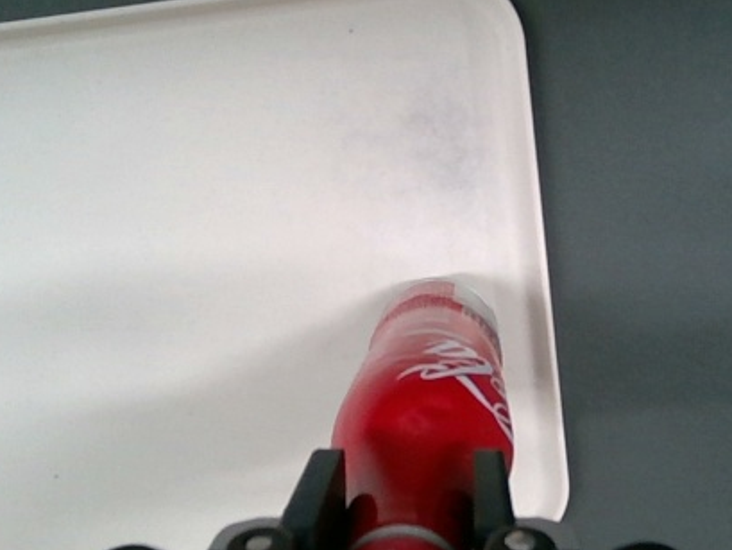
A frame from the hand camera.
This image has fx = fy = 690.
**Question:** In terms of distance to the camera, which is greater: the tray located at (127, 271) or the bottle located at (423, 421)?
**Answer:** The tray.

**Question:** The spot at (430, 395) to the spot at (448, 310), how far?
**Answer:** ~3.1 inches.

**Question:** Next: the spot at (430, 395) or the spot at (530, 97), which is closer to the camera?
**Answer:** The spot at (430, 395).

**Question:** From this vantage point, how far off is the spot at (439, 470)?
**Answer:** ~6.2 inches.

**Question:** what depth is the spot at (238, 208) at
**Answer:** ~12.2 inches.

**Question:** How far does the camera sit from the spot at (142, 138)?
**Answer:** ~12.1 inches.

